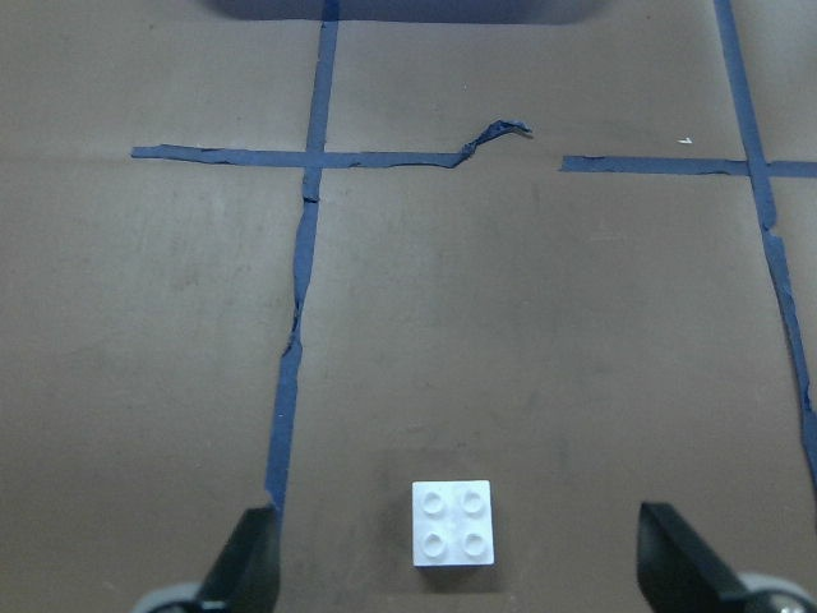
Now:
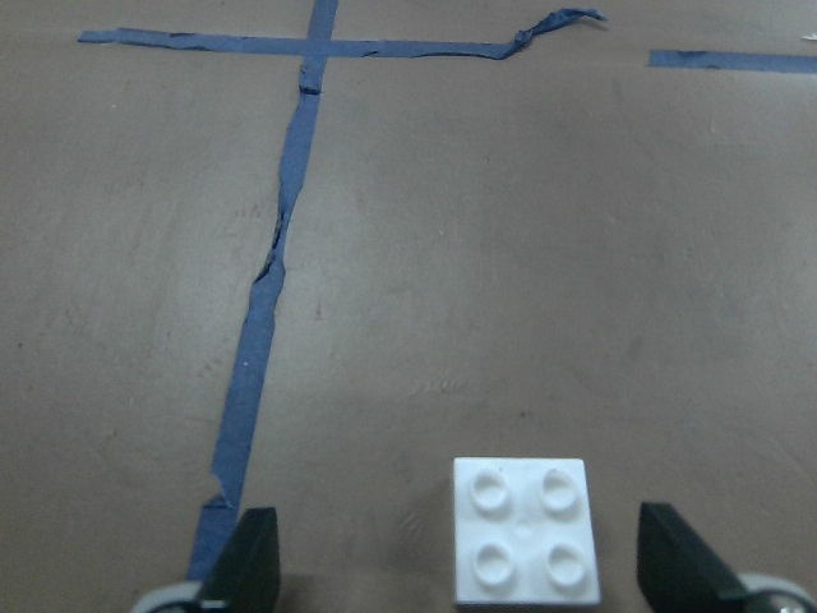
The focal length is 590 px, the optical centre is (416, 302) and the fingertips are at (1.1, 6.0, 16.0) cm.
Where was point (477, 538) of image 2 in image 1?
[425, 530]
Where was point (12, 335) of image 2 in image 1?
[123, 400]
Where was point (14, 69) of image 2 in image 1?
[87, 183]
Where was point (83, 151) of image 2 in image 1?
[150, 255]
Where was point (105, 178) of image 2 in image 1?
[168, 278]
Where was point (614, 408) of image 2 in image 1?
[516, 440]
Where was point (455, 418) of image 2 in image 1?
[416, 449]
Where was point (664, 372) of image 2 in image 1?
[550, 414]
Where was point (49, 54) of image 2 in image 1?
[111, 168]
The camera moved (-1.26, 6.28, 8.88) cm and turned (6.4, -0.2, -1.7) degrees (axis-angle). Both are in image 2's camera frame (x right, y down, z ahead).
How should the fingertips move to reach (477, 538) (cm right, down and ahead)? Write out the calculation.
In image 1: (425, 530)
Lens distortion: small
With the camera's turn undone = (425, 530) rotated by (-6.4, 0.2, 1.7) degrees = (419, 610)
Parallax in y = 610 - 538 = 72 px
Pixels from centre = 610 - 302 = 308 px
Depth = (focal length * move down - pixels from centre * move ahead) / parallax = (590 * 6.28 - 308 * 8.88) / 72 = (3705.2 - 2735.04) / 72 = 970.16 / 72 = 13.5 cm
Right of the camera = (x - centre x) * depth / focal length = (477 - 416) * 13.5 / 590 = 1.4 cm
Down from the camera = (y - centre y) * depth / focal length = (538 - 302) * 13.5 / 590 = 5.4 cm
Offset = (right, down, depth) - fingertips = (1.4, 5.4, 13.5) - (1.1, 6.0, 16.0) = (0.3, -0.6, -2.5) cm
Between the fingers? yes
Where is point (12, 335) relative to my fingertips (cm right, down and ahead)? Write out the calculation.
In image 1: (123, 400)
Lens distortion: small
With the camera's turn undone = (123, 400) rotated by (-6.4, 0.2, 1.7) degrees = (115, 460)
Parallax in y = 460 - 335 = 125 px
Pixels from centre = 460 - 302 = 158 px
Depth = (focal length * move down - pixels from centre * move ahead) / parallax = (590 * 6.28 - 158 * 8.88) / 125 = (3705.2 - 1403.04) / 125 = 2302.16 / 125 = 18.4 cm
Right of the camera = (x - centre x) * depth / focal length = (12 - 416) * 18.4 / 590 = -12.6 cm
Down from the camera = (y - centre y) * depth / focal length = (335 - 302) * 18.4 / 590 = 1.0 cm
Offset = (right, down, depth) - fingertips = (-12.6, 1.0, 18.4) - (1.1, 6.0, 16.0) = (-13.7, -5.0, 2.4) cm
Between the fingers? no
